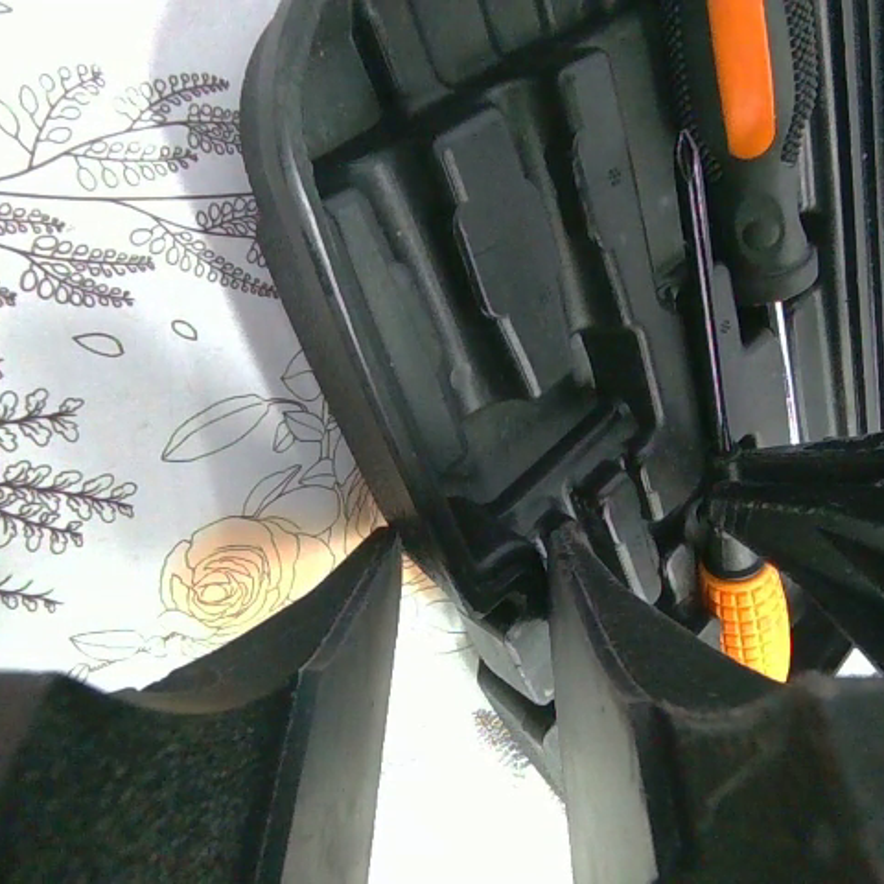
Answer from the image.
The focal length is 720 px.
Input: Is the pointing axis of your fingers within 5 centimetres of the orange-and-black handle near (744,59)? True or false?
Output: false
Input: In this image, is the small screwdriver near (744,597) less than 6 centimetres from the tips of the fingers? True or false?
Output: false
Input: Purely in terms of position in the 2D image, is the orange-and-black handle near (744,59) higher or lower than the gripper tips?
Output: higher
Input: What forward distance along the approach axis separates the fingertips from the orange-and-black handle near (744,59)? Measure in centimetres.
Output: 6.8 centimetres
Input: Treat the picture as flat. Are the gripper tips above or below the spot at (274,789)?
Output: above
